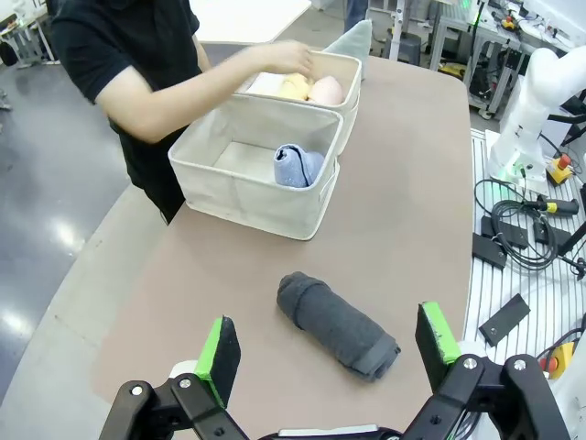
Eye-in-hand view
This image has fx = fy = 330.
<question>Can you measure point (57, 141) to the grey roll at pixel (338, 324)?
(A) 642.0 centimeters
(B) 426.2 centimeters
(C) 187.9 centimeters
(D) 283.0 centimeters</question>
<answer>(D)</answer>
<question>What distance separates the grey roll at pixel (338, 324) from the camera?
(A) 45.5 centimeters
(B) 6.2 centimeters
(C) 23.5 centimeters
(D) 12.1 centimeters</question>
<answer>(A)</answer>
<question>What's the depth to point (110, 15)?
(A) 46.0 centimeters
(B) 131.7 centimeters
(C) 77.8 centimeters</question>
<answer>(A)</answer>
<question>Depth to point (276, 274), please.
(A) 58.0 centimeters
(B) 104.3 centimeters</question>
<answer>(A)</answer>
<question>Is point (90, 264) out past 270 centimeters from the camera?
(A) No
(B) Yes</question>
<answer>(A)</answer>
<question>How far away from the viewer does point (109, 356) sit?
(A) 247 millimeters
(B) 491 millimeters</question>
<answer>(B)</answer>
